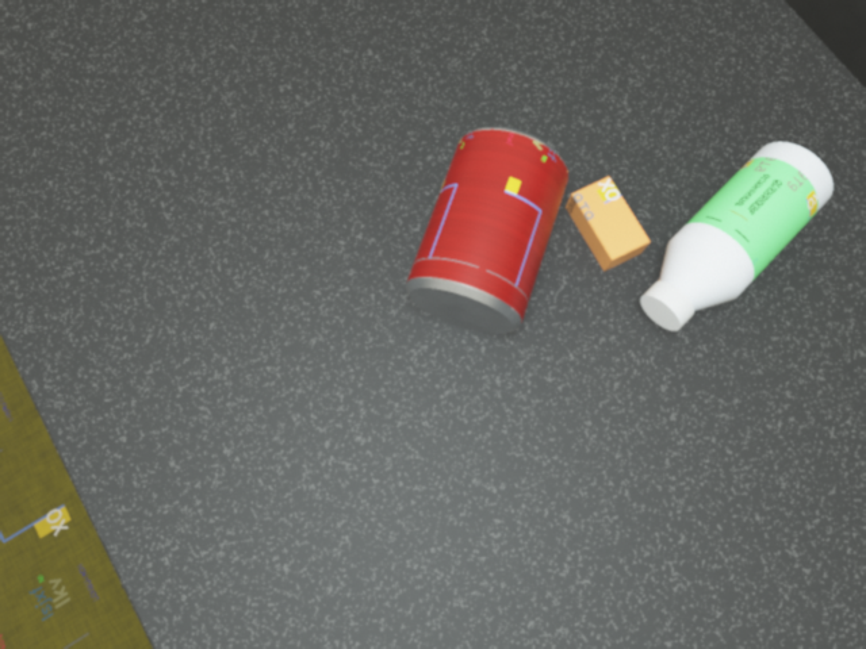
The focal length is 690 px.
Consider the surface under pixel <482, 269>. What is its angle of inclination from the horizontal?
9 deg
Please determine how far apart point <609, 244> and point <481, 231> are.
4.0 inches
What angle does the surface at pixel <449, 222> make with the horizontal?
36 deg
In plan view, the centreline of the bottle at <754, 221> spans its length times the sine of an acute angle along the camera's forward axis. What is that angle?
45 deg
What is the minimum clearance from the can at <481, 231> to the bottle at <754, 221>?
2.6 inches
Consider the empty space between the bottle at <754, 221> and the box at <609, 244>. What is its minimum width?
0.4 inches
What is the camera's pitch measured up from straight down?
16 deg
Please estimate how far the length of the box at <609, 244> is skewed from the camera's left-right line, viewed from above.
63 deg
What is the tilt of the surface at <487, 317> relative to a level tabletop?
90 deg
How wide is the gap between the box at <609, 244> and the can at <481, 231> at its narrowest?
0.3 inches
